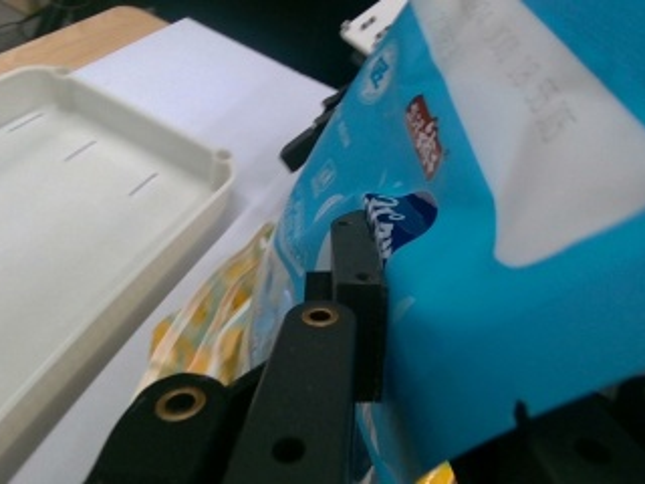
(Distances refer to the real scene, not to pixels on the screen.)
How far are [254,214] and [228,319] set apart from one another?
0.446 ft

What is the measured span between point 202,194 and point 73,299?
0.14m

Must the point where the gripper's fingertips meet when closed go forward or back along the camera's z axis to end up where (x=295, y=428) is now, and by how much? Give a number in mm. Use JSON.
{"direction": "back", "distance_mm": 61}

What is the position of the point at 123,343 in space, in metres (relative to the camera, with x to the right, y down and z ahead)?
(-0.129, 0.066, 0.285)

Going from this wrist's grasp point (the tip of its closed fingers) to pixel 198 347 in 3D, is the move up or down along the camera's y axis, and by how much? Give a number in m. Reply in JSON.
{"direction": "down", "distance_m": 0.057}

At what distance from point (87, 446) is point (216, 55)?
44.6cm

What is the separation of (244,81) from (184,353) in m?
0.36

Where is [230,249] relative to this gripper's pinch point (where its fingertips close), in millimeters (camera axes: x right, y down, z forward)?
(-87, -1, 244)

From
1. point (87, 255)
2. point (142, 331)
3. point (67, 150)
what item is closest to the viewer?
point (142, 331)

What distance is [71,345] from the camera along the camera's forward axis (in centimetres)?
24.0

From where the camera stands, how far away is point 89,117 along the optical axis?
1.300ft

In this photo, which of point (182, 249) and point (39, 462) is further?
point (182, 249)

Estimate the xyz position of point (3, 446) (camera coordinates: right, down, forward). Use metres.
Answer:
(-0.165, 0.106, 0.226)

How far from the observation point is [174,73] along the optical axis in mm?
485

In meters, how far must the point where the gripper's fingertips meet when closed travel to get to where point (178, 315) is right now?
0.20

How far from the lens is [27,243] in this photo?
308mm

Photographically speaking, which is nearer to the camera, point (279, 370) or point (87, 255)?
point (279, 370)

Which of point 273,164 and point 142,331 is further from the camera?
point 273,164

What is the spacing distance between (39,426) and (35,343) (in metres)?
0.05

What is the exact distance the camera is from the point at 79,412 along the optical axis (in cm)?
25.3

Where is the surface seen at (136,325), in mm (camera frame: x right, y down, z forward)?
(-125, 56, 295)

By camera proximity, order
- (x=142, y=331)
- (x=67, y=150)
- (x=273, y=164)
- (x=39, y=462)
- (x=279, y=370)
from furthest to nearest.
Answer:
1. (x=273, y=164)
2. (x=67, y=150)
3. (x=142, y=331)
4. (x=39, y=462)
5. (x=279, y=370)

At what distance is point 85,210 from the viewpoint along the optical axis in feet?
1.11

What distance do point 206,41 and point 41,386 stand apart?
0.45 metres

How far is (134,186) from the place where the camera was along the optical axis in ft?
1.20

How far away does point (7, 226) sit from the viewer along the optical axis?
12.25 inches

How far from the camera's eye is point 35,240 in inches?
12.23
